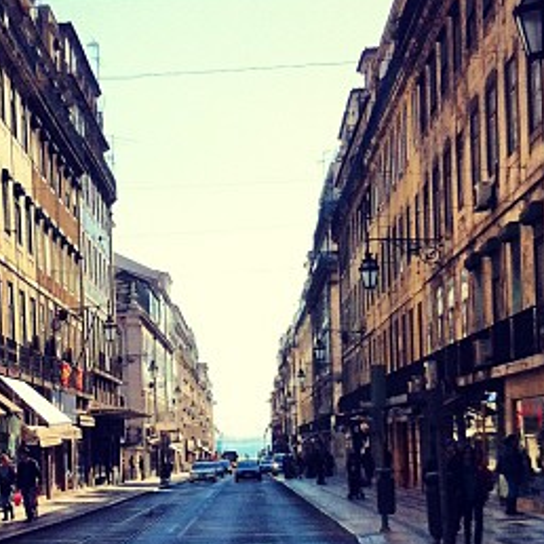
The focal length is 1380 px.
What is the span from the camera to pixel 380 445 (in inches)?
1044

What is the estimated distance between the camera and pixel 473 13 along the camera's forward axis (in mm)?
36550

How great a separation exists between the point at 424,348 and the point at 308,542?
21.8 metres

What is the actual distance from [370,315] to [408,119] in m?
14.9

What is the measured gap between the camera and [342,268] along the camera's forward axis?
264ft

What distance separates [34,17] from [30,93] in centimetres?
563

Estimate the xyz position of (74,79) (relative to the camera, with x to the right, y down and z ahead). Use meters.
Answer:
(-9.76, -9.50, 68.75)

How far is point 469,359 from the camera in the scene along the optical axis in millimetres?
36004

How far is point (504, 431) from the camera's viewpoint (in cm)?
3308

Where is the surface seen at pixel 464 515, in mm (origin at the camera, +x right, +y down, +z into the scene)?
(3070, 3881, 22041)

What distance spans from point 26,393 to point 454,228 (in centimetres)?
1551

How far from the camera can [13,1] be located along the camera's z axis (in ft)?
174

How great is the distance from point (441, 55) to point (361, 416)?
69.0 feet

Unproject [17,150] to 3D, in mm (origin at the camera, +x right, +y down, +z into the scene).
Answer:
(-9540, -4547, 51884)

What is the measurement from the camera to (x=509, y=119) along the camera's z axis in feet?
106

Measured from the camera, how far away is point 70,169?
67.7 metres

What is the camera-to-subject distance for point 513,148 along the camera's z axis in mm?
31675

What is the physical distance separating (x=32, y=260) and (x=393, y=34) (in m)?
16.3
